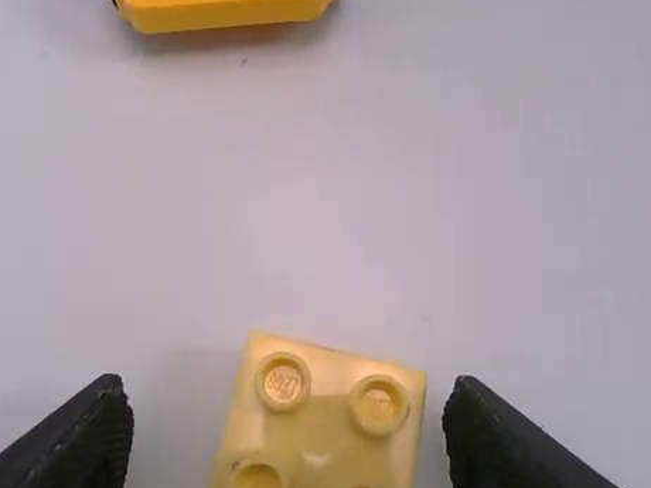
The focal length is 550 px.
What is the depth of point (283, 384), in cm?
9.4
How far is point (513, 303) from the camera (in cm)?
11.9
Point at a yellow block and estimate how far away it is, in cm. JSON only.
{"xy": [316, 459], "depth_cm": 8.8}
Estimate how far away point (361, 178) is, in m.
0.133
